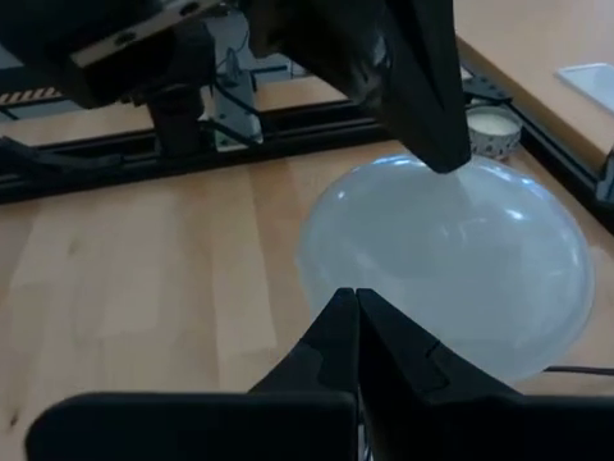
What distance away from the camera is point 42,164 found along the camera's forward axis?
42.1 centimetres

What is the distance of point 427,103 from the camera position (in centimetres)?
13.7

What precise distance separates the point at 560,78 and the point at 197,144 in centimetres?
50.6

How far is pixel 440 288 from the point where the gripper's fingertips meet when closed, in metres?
0.046

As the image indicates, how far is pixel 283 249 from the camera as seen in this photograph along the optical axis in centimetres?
37.1

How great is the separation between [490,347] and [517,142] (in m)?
0.365

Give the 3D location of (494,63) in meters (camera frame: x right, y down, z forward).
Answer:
(0.286, -0.254, 0.628)

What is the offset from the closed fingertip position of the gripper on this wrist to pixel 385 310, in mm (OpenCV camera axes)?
(5, -2, -19)

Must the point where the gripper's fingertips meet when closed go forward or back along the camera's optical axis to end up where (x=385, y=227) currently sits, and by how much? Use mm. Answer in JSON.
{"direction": "forward", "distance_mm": 43}

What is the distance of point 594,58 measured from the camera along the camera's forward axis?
622 mm

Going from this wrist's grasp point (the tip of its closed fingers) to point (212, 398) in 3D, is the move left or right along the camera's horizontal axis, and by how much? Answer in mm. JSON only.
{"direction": "left", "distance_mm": 20}

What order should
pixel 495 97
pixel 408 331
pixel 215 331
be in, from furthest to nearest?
pixel 495 97 > pixel 215 331 > pixel 408 331

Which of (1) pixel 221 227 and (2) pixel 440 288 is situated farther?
(1) pixel 221 227

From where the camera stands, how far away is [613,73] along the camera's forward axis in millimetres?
575

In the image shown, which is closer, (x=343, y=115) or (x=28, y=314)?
(x=28, y=314)

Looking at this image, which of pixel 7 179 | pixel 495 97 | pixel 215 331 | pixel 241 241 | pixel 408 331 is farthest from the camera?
pixel 495 97

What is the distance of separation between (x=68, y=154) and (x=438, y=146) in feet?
1.478

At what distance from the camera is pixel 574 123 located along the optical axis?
0.488 m

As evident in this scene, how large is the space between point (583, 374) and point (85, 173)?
0.474 metres

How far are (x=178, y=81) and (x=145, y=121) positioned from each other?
14.9 centimetres

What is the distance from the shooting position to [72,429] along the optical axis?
0.118ft

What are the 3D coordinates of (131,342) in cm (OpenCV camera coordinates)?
(-13.1, 8.3, 31.1)

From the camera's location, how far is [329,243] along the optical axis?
0.155m

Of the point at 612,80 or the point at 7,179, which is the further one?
the point at 612,80

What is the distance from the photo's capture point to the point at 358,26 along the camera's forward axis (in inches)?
5.30

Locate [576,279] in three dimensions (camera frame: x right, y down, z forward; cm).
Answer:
(9.2, 1.7, 14.0)

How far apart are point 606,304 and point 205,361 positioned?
0.990 feet
